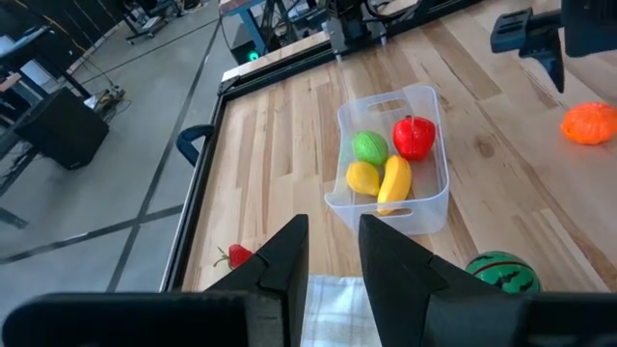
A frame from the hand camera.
Operator: When you look at this photo, can you tell me which of the two, the point at <93, 189> or the lemon seen at <363, 177>, is positioned farther away from the camera that took it?
Robot: the point at <93, 189>
Operator: Based on this photo, what's the distance between the lemon seen at <363, 177> and the banana seen at <394, 181>, in centimetres? Roughly is fine.
Robot: 4 centimeters
Operator: Which one's further back, the point at <200, 81> or the banana seen at <394, 181>?
Robot: the point at <200, 81>
